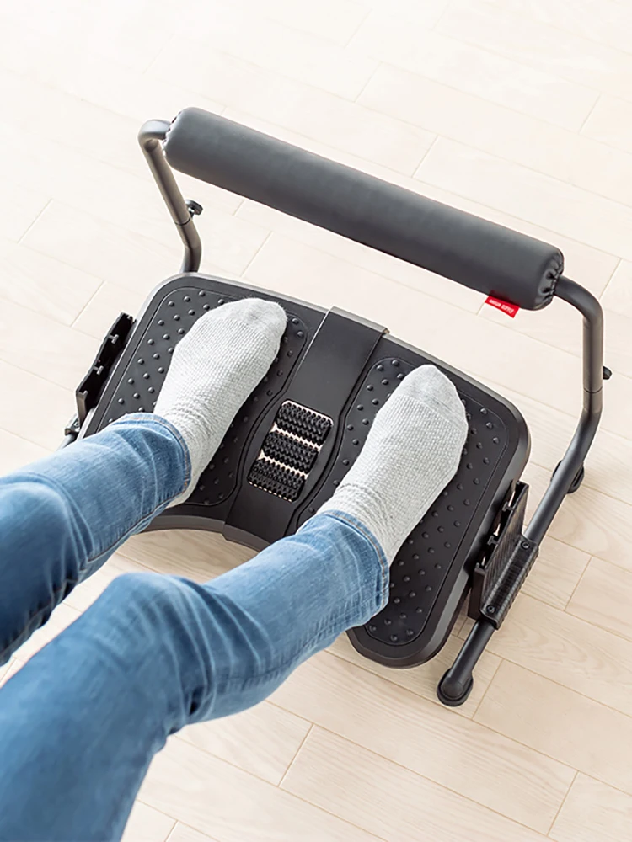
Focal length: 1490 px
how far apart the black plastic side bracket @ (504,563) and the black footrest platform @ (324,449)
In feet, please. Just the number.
0.7
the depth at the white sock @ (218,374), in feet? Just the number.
5.0
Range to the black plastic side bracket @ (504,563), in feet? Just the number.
5.0
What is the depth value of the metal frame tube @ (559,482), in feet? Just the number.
5.1
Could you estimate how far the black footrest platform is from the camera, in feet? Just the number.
5.0
